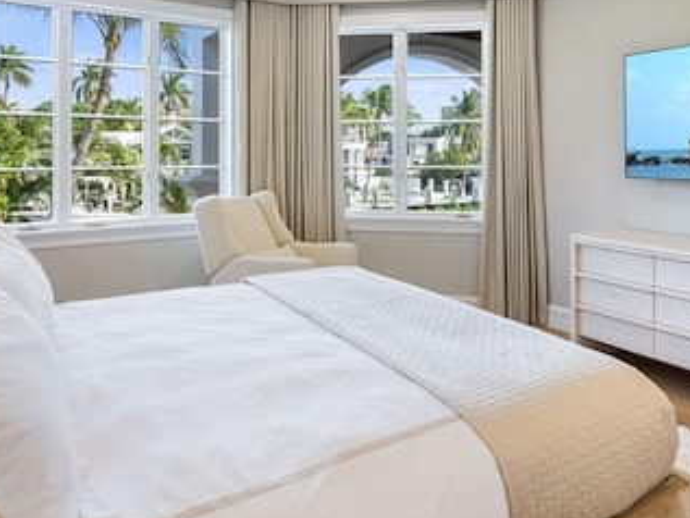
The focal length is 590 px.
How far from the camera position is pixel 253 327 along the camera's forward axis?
2011 millimetres

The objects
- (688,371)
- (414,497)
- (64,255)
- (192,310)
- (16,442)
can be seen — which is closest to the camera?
(16,442)

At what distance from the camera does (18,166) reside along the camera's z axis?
12.5 feet

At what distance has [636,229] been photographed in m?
3.52

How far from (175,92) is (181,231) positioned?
1.01 meters

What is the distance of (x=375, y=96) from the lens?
4.50m

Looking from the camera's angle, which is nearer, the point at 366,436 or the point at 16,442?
the point at 16,442

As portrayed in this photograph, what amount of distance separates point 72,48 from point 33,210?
42.4 inches

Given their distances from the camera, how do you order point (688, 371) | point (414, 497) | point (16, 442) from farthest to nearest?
point (688, 371), point (414, 497), point (16, 442)

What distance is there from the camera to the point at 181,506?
3.51 feet

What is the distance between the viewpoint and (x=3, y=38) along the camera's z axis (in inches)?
146

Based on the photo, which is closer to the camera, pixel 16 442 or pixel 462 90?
pixel 16 442

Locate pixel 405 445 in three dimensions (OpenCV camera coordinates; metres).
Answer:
(0.13, 0.37, 1.23)

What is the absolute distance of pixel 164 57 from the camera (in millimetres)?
4150

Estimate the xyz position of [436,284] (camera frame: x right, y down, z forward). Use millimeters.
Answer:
(713, 170, 4501)

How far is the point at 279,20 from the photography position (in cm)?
430

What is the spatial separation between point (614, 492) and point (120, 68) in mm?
3880

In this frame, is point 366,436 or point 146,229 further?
point 146,229

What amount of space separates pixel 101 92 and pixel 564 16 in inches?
127

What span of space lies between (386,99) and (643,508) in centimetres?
357

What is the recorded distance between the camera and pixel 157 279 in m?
4.23

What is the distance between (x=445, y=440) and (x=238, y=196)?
329cm

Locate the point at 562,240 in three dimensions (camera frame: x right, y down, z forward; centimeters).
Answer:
(155, -14, 406)
